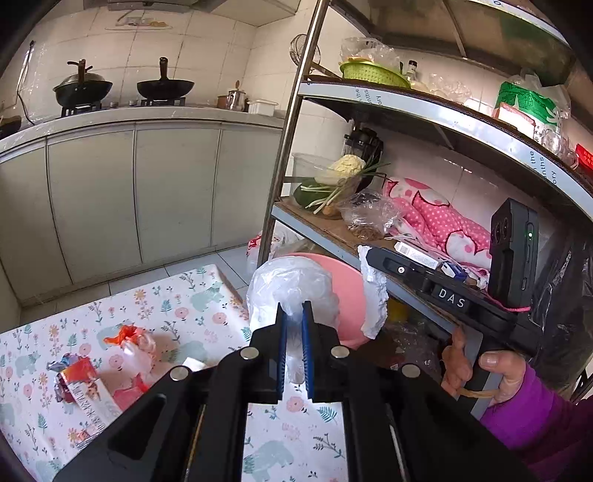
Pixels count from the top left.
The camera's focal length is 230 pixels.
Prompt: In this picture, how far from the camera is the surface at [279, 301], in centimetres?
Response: It's about 12.4 cm away.

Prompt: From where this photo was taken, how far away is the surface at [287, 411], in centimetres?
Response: 22.5 cm, roughly.

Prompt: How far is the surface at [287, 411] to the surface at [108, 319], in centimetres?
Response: About 28.5 cm apart.

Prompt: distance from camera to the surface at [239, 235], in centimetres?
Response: Around 133.9 cm.

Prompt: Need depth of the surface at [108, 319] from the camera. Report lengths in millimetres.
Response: The surface at [108, 319] sits about 247 mm away.

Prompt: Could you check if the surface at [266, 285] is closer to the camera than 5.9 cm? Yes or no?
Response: no

